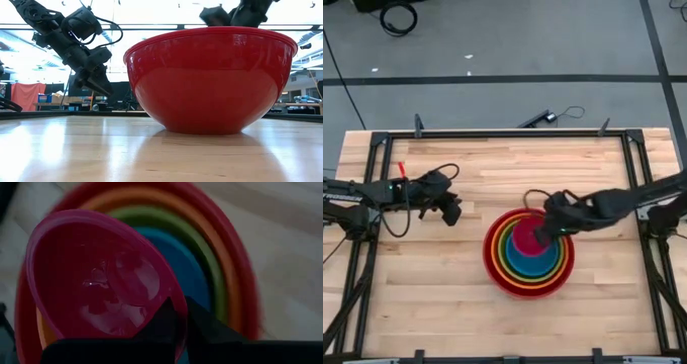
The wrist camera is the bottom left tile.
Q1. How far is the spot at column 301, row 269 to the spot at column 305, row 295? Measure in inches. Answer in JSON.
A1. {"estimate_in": 1.2}

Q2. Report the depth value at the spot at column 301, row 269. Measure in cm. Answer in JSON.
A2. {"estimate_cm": 18.4}

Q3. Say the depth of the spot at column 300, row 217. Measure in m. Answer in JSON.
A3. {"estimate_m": 0.187}

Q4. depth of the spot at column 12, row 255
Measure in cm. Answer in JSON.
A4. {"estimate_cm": 42.3}

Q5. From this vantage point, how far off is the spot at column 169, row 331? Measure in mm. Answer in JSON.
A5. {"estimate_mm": 61}

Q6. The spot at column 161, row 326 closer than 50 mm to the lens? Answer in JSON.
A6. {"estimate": false}

